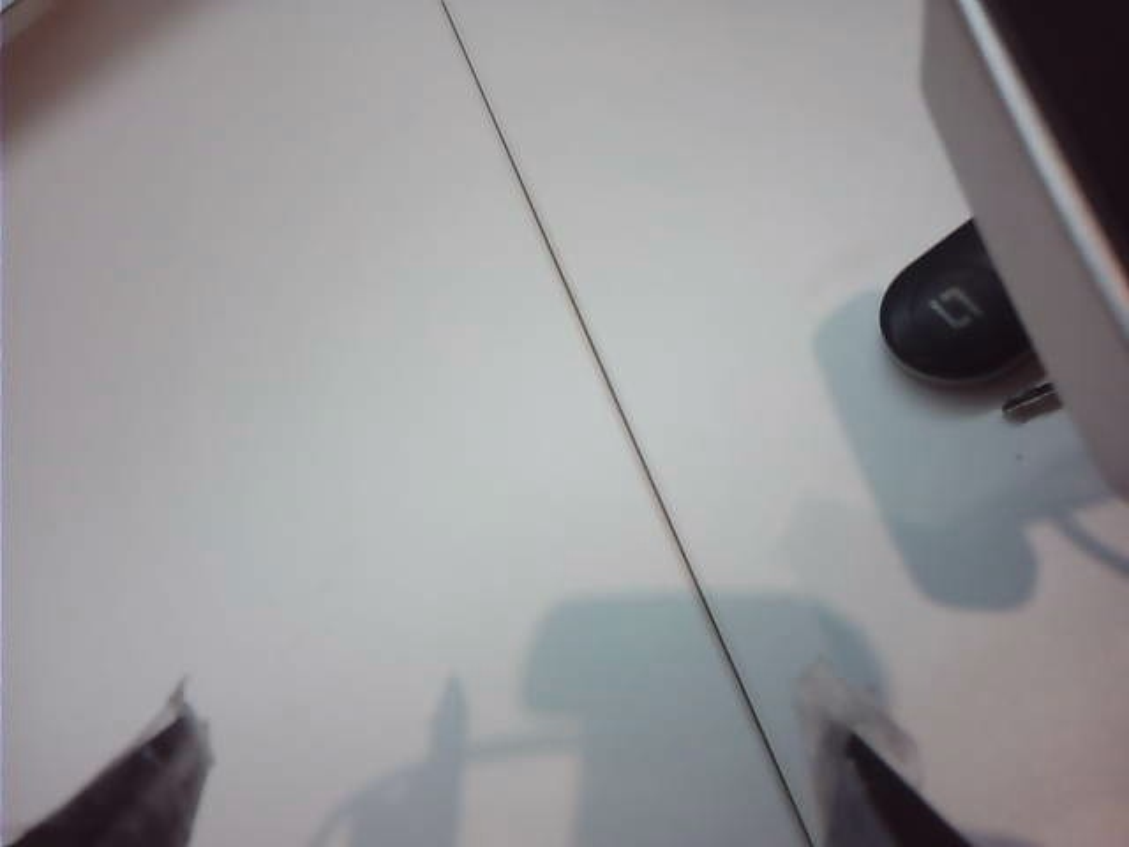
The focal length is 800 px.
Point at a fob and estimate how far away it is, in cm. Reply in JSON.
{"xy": [955, 320], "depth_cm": 18.7}
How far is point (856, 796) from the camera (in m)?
0.082
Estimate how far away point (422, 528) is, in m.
0.244
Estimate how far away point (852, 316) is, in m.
0.215
